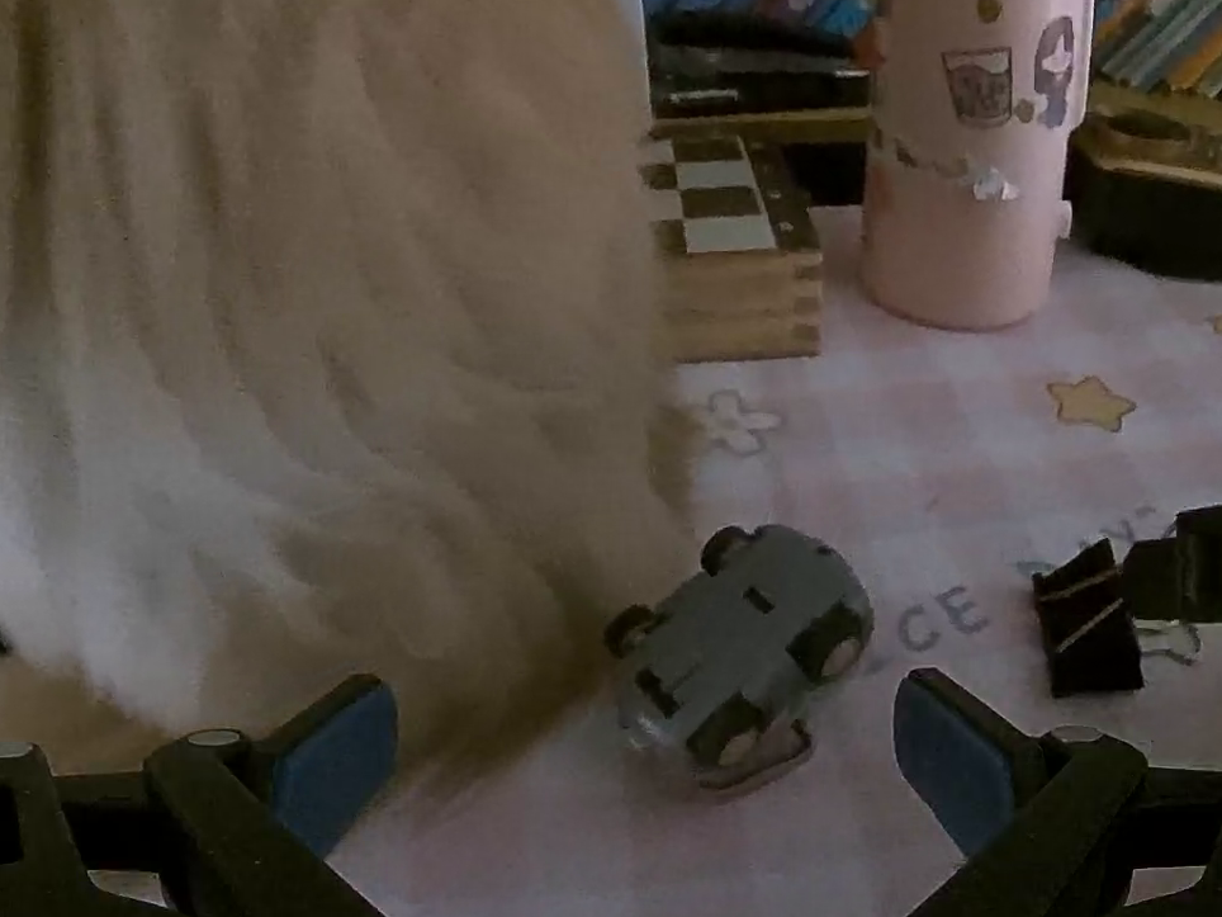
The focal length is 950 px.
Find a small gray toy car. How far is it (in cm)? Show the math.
Position in the image: (743, 643)
Edges: (639, 748), (850, 567)
Size in pixels = √((850 - 639)² + (748 - 567)²) = 278 px
Real size ≈ 6.3 cm
Distance from the camera = focal length · real size / size in pixels = 950 · 6.3 / 278 = 21.5 cm
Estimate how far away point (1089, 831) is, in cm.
7.6
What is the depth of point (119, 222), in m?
0.15
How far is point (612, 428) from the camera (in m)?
0.23
